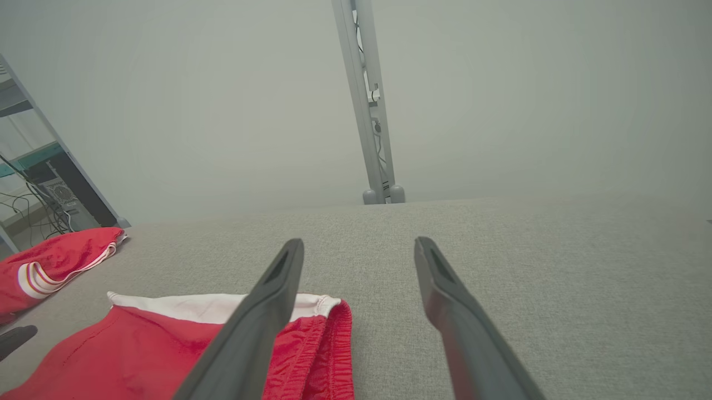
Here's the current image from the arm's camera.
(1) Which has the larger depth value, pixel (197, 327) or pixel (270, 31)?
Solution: pixel (270, 31)
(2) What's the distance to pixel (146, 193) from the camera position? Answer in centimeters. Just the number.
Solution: 90.5
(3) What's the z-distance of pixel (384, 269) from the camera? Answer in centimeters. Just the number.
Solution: 30.7
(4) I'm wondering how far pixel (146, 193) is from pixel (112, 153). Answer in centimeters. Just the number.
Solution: 15.1
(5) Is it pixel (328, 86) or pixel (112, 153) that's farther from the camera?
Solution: pixel (112, 153)
